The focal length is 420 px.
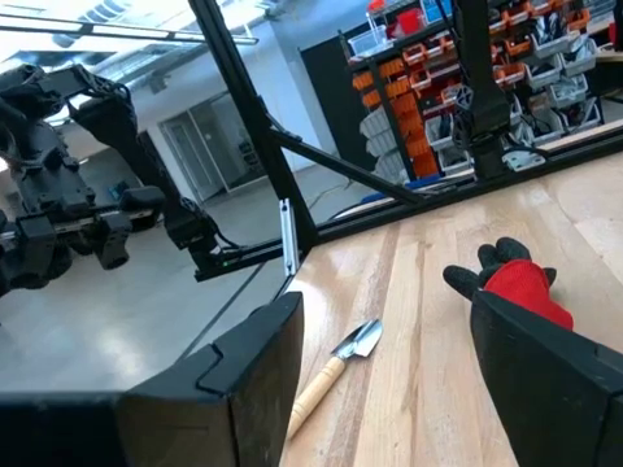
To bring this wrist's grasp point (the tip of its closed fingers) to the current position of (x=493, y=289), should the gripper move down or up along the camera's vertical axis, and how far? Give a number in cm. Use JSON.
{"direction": "down", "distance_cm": 2.6}

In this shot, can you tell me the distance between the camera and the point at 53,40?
4.467 m

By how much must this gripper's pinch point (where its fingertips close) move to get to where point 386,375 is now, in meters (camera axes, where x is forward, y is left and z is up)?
(0.276, -0.050, -0.113)

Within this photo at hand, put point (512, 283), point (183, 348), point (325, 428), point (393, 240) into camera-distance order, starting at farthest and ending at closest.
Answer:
point (183, 348), point (393, 240), point (325, 428), point (512, 283)

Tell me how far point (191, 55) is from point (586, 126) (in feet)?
13.880

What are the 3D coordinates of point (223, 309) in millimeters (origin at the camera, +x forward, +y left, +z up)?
(2886, 585, -513)

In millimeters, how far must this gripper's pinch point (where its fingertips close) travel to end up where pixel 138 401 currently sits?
77

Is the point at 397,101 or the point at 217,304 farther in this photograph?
the point at 217,304

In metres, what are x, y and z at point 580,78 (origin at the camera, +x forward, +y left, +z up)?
(1.967, -1.335, 0.770)

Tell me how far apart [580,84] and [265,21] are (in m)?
3.717

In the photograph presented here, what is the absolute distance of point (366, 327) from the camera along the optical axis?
46.6cm

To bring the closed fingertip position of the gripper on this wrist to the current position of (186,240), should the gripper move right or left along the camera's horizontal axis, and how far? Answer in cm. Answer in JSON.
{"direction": "left", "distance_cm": 27.5}

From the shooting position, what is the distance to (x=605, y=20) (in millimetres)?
1900

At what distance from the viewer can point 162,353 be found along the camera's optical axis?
2653 mm

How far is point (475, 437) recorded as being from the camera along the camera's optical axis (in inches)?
11.08

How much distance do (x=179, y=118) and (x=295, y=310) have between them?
5.205 meters

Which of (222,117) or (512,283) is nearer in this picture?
(512,283)

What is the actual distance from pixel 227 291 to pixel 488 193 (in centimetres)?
273.9

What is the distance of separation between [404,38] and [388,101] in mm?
466

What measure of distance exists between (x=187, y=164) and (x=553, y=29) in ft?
13.207

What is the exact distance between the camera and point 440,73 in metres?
2.256

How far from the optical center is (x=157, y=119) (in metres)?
5.080

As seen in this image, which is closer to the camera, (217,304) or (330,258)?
(330,258)

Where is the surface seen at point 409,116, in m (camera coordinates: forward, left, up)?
(2.615, -0.623, 0.743)

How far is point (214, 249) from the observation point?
930 millimetres

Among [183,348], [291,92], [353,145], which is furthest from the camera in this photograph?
[291,92]

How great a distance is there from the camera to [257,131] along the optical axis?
0.767 meters
